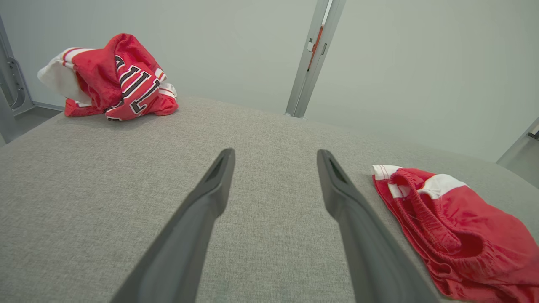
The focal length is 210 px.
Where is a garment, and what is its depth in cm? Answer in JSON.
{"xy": [109, 78], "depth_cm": 25.8}
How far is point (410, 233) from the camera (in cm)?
22.6
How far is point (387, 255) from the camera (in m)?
0.056
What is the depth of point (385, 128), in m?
0.803
